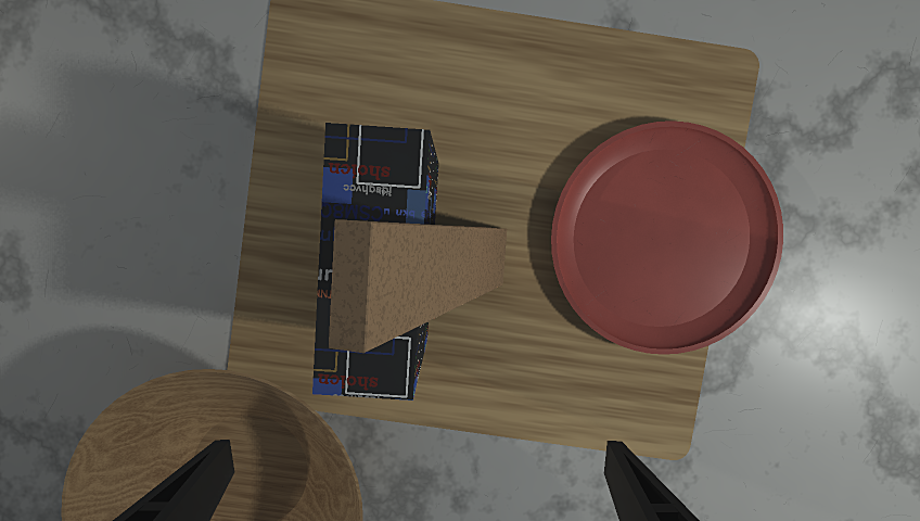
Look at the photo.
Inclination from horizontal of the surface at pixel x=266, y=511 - 0 degrees
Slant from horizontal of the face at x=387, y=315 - 74 degrees
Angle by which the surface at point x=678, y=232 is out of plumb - 90 degrees
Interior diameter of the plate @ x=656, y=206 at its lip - 15.6 centimeters
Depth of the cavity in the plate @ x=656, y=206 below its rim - 1.0 centimeters
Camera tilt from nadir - 4 degrees
